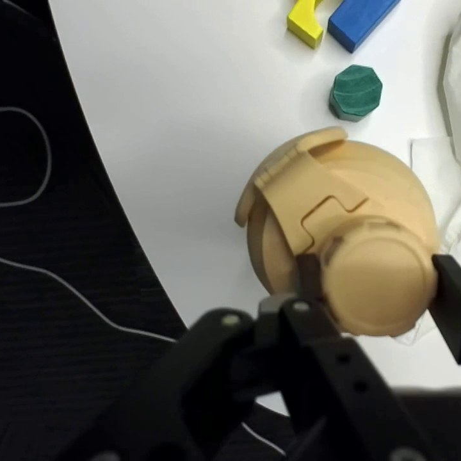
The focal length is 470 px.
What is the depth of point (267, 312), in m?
0.131
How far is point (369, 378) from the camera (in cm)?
9.0
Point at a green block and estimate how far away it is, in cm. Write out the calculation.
Location: (356, 91)
Endpoints: (351, 121), (360, 65)
Size in the image = √((360 - 351)² + (121 - 65)²) = 57 px
True size ≈ 4.5 cm
Distance = focal length · true size / size in the image = 470 · 4.5 / 57 = 37.1 cm
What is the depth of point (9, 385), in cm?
135.3
